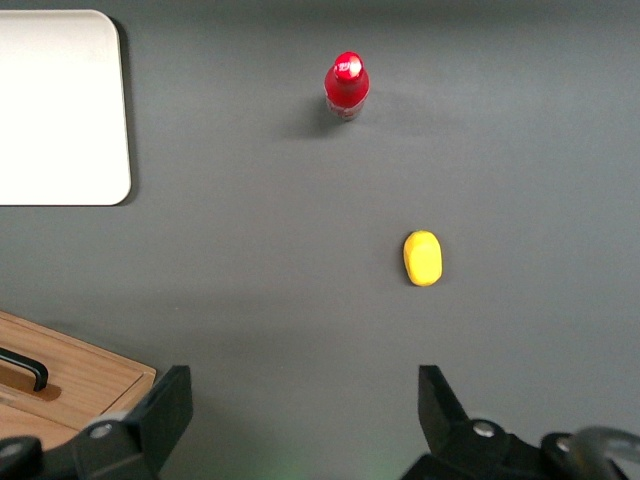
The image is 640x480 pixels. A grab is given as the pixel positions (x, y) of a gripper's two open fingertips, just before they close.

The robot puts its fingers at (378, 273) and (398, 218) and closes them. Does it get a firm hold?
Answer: No

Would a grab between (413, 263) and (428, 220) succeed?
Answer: No

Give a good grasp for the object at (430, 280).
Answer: [[396, 259], [444, 255]]

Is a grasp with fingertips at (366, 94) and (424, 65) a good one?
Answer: No

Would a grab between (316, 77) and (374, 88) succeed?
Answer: Yes

